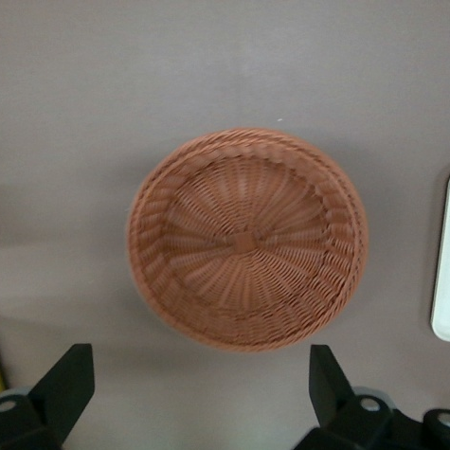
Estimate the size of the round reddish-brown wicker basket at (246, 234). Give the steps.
Physical span ~ 28.8 cm
Opposite edges: (127, 240), (367, 240)
Span in pixels = 367 - 127 = 240 px
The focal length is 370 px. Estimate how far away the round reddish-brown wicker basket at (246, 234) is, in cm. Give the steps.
Distance = focal length * physical span / span in pixels = 370 * 28.8 / 240 = 44.4 cm
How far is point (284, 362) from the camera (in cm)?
56.7
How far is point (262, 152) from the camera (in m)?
0.429
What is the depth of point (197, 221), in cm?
48.4
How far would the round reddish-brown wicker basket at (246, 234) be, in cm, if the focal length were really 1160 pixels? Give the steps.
Distance = focal length * physical span / span in pixels = 1160 * 28.8 / 240 = 139.2 cm
